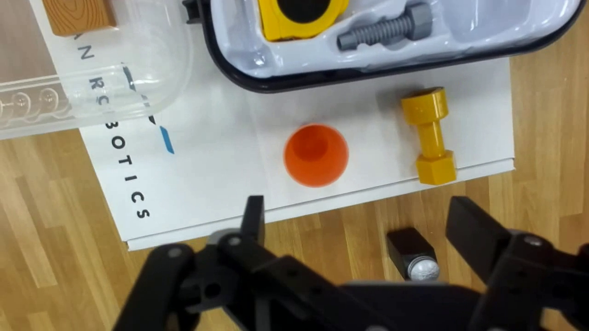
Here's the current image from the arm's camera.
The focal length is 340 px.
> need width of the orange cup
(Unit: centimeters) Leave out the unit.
4.5
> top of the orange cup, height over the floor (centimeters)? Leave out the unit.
16.1
